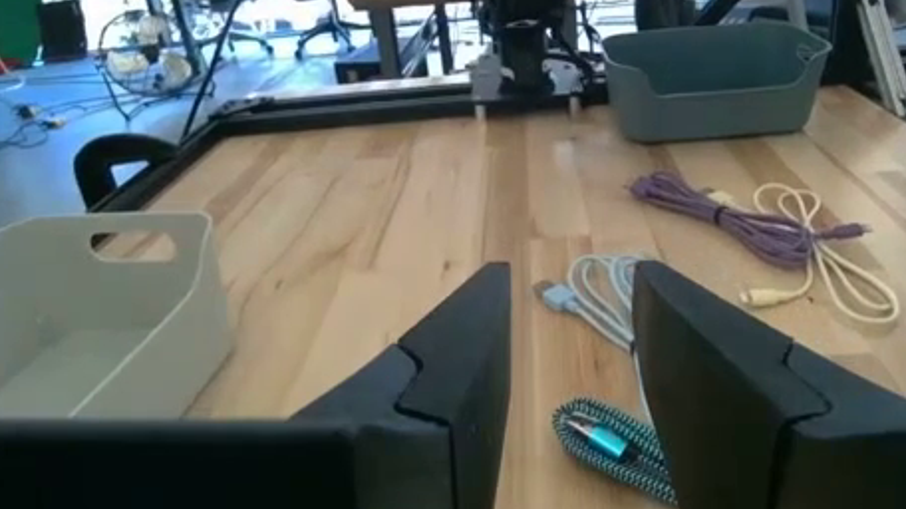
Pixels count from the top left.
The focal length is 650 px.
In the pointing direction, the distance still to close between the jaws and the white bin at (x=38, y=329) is 24.0 cm.
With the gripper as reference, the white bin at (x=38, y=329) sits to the left.
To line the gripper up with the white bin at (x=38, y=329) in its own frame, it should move 30.6 cm left and 16.3 cm down.
